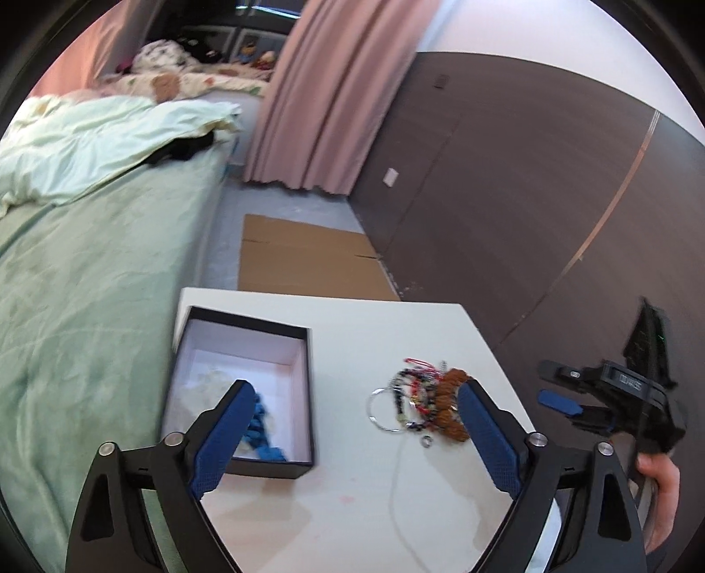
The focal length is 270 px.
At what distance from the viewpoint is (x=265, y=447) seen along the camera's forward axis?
18.3cm

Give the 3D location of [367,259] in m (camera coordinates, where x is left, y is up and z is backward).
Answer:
(-0.065, 0.233, -1.345)

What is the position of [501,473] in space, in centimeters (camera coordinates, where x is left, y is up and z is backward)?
(-4.6, -5.2, -6.4)

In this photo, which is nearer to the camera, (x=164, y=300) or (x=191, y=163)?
(x=164, y=300)

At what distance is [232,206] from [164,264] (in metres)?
1.131

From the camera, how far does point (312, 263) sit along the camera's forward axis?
115.8cm

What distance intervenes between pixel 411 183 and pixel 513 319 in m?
0.797

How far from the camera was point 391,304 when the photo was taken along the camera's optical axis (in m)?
0.398

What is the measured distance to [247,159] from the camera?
130.1cm

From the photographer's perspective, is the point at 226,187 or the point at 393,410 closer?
the point at 393,410

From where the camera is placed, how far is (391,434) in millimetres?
249

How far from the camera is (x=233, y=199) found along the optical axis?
1.298 metres

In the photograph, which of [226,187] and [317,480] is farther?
[226,187]

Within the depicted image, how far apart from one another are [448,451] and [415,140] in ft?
4.400

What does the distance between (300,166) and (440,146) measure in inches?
32.59

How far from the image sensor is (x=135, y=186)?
360mm

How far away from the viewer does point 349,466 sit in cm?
21.0

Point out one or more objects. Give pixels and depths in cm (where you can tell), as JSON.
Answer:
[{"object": "thin metal ring", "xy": [382, 410]}, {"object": "thin pale cord", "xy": [391, 504]}, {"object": "black box", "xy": [309, 397], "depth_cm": 18.5}]
